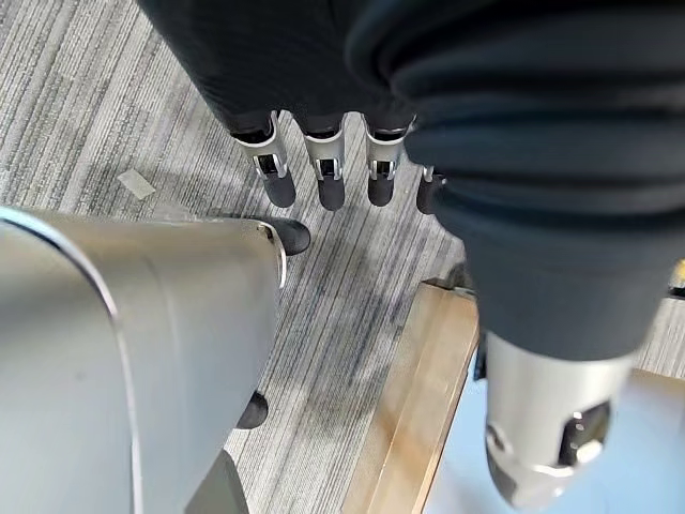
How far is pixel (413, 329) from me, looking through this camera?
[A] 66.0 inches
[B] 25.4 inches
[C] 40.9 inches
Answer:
B
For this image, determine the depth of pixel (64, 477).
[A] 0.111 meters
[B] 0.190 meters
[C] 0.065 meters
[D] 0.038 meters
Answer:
C
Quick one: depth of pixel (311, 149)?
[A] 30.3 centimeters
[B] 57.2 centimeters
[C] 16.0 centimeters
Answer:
C
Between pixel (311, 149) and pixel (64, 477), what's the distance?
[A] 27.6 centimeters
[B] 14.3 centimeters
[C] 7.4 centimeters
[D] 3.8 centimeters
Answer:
B
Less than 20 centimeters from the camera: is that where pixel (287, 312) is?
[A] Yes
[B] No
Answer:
B
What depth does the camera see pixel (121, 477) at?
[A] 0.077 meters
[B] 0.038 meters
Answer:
A
